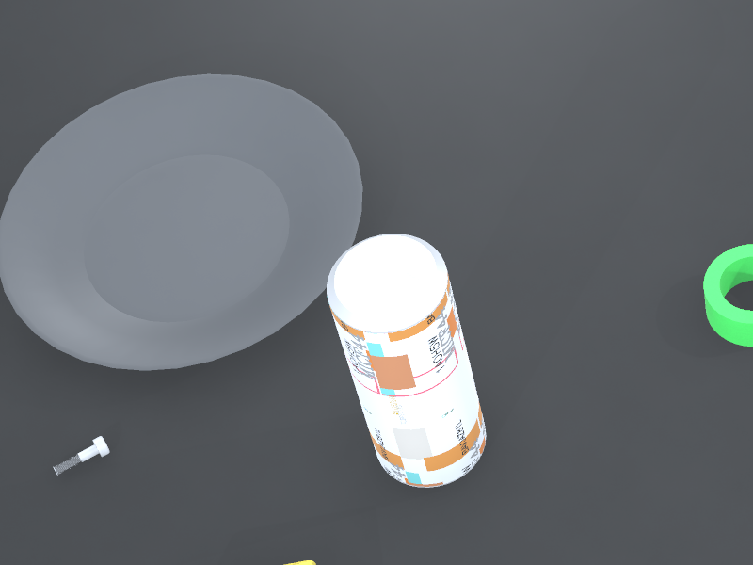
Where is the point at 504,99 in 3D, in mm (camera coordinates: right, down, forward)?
(68, -97, 1227)

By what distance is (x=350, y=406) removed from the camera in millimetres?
1126

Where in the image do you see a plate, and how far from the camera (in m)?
[179,221], 1.209 m

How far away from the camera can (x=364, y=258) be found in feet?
3.304

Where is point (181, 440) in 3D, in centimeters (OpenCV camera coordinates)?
(-9.5, 7.7, 113.1)

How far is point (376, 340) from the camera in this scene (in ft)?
3.255

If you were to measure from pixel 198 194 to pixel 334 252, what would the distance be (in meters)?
0.099

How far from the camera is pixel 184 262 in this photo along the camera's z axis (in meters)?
1.192

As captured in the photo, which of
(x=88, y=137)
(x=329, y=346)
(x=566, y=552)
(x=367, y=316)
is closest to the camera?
(x=367, y=316)

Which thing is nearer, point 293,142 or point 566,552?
point 566,552

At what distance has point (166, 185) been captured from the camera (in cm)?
122.6

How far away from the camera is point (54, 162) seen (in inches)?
48.43

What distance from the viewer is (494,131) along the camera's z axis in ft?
3.986

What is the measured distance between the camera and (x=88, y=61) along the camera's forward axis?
1.296 m

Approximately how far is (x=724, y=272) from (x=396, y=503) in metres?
0.193

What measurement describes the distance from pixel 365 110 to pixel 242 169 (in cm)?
7.4

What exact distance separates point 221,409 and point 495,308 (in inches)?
5.66

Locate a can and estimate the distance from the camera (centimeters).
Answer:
[408,358], 100.3 centimeters
